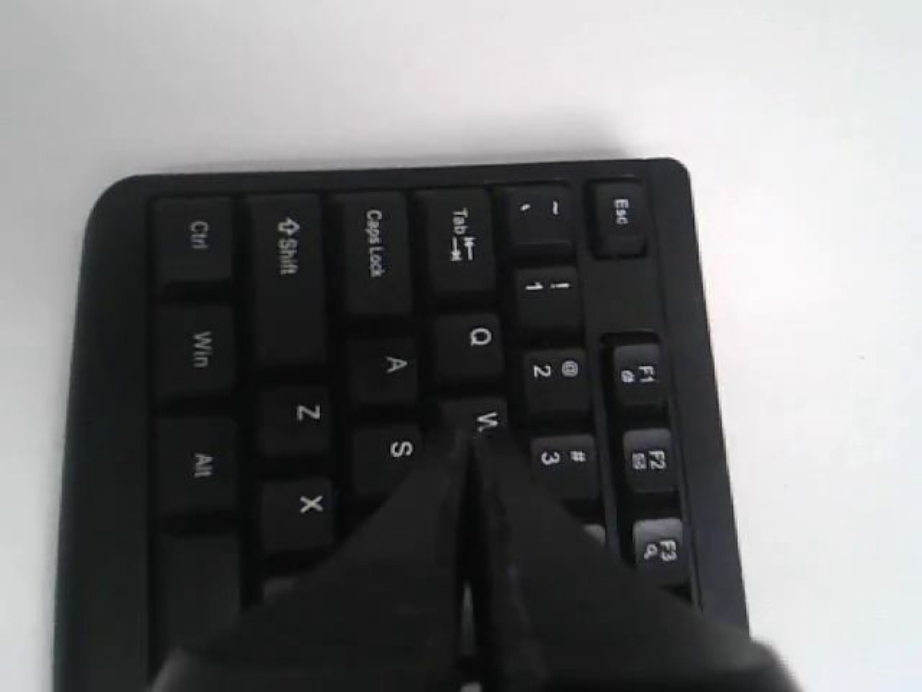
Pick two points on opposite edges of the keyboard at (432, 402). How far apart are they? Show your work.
True size ≈ 14.1 cm
Edge pixels: (67, 441), (711, 373)
Apparent size = √((711 − 67)² + (441 − 373)²) = 648 px
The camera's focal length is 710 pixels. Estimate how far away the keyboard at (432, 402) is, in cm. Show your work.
Distance from the camera = focal length × true size ÷ apparent size = 710 × 14.1 ÷ 648 = 15.4 cm
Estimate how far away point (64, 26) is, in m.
0.174
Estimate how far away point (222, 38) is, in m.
0.179
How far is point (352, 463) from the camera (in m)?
0.149
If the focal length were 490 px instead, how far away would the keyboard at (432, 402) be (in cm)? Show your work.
Distance from the camera = focal length × true size ÷ apparent size = 490 × 14.1 ÷ 648 = 10.7 cm
